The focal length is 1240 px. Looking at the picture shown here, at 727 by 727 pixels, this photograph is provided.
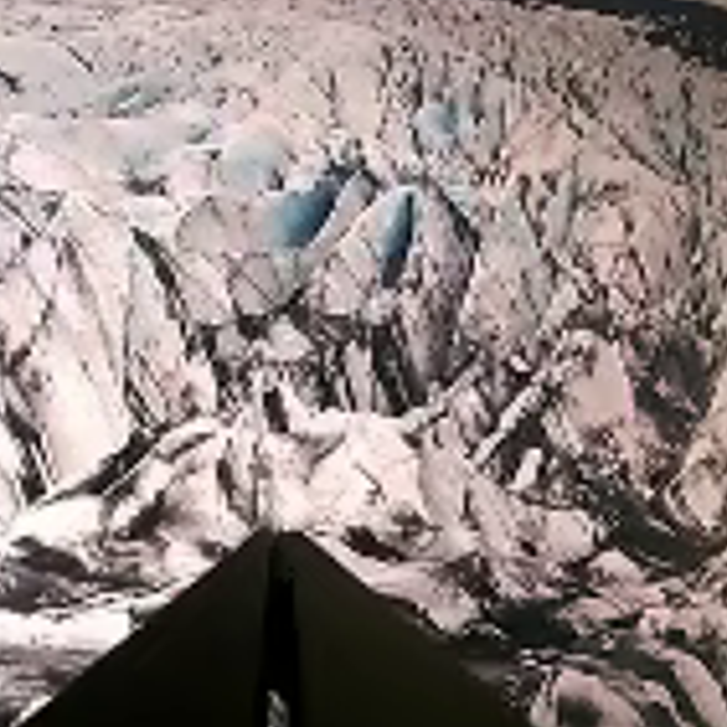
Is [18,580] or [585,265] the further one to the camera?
[585,265]

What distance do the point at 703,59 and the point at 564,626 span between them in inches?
13.79

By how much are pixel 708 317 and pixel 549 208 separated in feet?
0.366

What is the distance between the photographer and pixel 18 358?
483mm

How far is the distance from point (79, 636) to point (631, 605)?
274 millimetres

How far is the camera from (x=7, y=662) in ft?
1.485

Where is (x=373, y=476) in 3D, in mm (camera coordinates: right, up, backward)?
(4, -50, -553)

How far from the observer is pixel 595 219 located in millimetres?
663

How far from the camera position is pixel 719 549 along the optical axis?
2.105 feet

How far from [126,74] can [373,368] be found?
0.172 meters

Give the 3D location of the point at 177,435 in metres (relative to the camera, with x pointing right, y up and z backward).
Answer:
(-0.077, -0.030, -0.510)

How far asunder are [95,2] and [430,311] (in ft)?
0.687

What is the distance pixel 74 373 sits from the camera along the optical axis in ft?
1.621

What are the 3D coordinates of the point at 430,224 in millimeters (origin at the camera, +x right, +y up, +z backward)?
(32, 68, -606)

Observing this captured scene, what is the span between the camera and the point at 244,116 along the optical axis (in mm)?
567

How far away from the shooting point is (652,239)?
67.9 cm

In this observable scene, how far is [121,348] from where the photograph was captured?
50.8cm

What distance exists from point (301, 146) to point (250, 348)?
0.105 metres

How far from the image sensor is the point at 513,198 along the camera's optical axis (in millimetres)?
637
